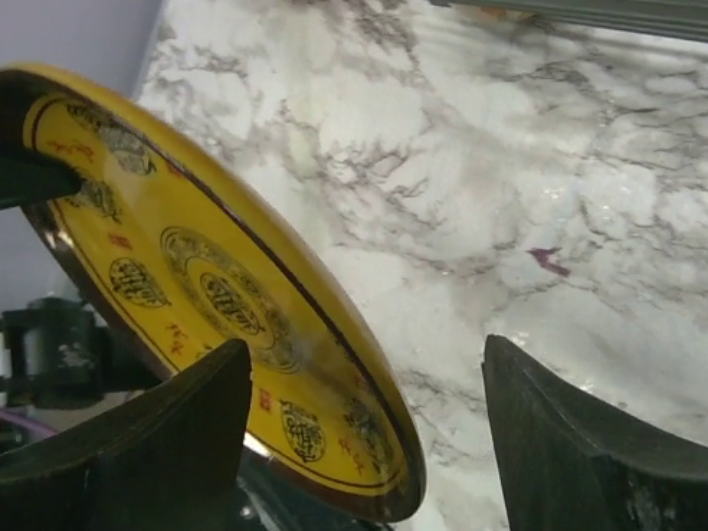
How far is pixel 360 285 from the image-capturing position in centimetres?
40.9

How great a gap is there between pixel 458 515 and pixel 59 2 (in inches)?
25.24

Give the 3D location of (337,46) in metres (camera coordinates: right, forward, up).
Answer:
(-0.012, 0.443, 0.170)

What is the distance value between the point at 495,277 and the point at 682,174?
0.376 feet

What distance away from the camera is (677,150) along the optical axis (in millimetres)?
274

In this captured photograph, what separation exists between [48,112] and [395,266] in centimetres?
26.8

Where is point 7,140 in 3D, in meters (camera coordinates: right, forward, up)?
(-0.093, 0.157, 0.034)

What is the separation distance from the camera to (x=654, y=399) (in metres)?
0.27

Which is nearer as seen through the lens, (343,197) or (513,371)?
(513,371)

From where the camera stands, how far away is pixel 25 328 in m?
0.46

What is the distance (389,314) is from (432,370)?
5.1cm

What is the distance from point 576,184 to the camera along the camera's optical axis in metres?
0.31

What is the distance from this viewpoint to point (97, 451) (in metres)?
0.08

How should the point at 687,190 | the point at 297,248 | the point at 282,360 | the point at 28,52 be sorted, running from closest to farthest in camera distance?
the point at 297,248
the point at 282,360
the point at 687,190
the point at 28,52

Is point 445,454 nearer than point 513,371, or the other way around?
point 513,371

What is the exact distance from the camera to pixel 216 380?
12.0 centimetres

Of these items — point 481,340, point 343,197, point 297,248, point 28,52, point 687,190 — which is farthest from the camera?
point 28,52

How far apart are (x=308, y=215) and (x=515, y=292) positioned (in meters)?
0.19

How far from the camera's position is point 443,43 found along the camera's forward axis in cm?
37.5

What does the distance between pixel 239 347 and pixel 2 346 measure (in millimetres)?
394

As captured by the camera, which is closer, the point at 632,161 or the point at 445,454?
the point at 632,161

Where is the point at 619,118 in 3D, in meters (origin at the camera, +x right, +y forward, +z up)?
(0.143, 0.295, 0.079)

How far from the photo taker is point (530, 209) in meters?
0.33
